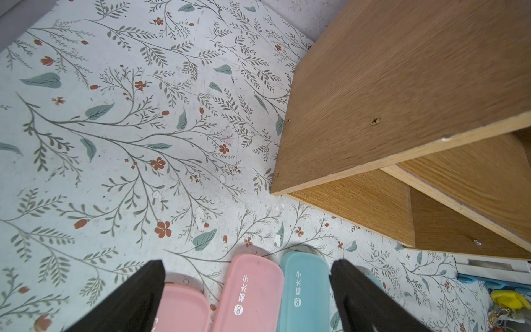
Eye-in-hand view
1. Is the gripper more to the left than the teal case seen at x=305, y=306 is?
yes
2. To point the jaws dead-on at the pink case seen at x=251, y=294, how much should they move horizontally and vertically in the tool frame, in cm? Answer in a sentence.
Move 0.1 cm to the left and 13.7 cm down.
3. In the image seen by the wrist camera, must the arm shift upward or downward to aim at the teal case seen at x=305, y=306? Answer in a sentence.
It has to go down to point at the teal case seen at x=305, y=306.
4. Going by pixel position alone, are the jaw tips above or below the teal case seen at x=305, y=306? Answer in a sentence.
The jaw tips appear above the teal case seen at x=305, y=306 in the picture.
